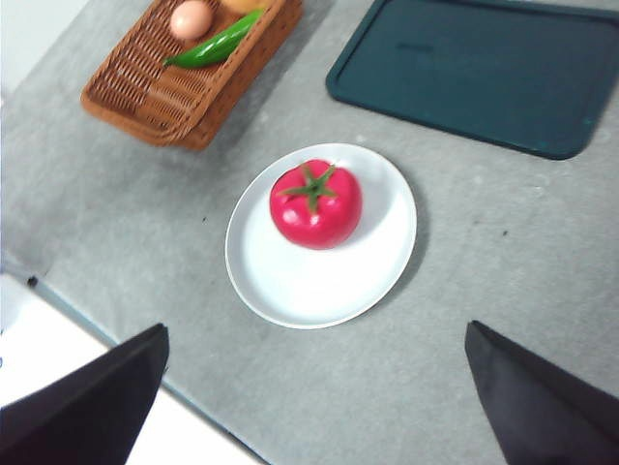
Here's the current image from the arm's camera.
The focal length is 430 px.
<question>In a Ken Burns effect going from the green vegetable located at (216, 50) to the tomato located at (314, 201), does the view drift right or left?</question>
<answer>right</answer>
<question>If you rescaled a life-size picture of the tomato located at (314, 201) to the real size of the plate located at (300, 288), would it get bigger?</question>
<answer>yes</answer>
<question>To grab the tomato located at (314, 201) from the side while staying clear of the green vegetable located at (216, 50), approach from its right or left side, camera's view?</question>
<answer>right</answer>
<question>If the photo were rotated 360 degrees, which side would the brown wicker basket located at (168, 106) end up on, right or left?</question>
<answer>left</answer>
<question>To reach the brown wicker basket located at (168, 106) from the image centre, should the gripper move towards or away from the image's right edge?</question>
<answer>away from</answer>
